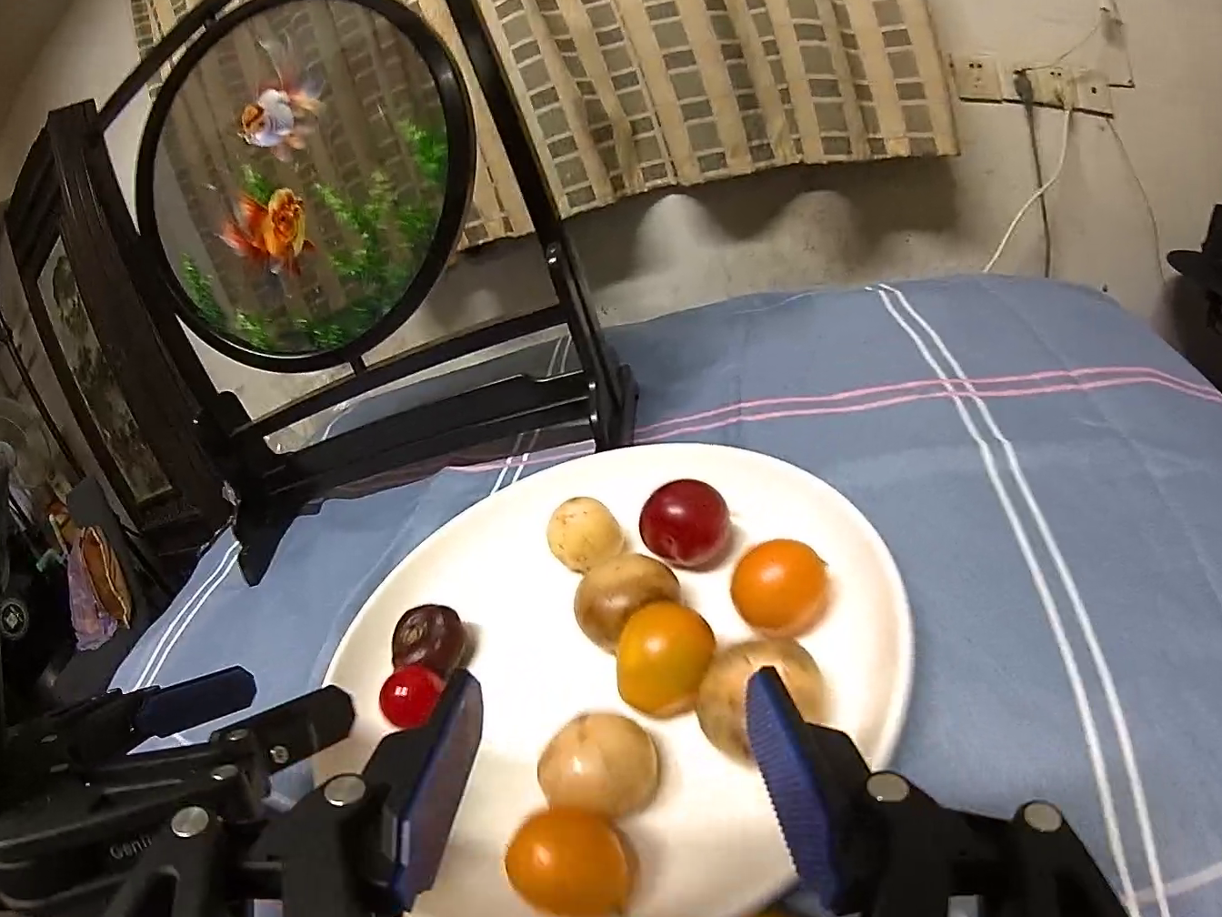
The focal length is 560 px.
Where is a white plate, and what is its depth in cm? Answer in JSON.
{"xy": [707, 841], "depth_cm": 16.4}
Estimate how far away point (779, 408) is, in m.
0.330
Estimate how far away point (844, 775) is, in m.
0.079
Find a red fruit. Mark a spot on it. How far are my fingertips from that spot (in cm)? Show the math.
Where the fingertips would meet: at (622, 693), depth ≈ 12.9 cm
Red fruit: at (682, 521), depth ≈ 24.4 cm
Forward = object depth - fingertip depth = 24.4 - 12.9 = 11.5 cm
Right of the fingertips ≈ 2.7 cm
Down from the fingertips ≈ -4.4 cm
Straight-line distance = √(forward² + right² + down²) = √(11.5² + 2.7² + (-4.4)²) = 12.6 cm
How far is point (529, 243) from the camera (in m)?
0.902
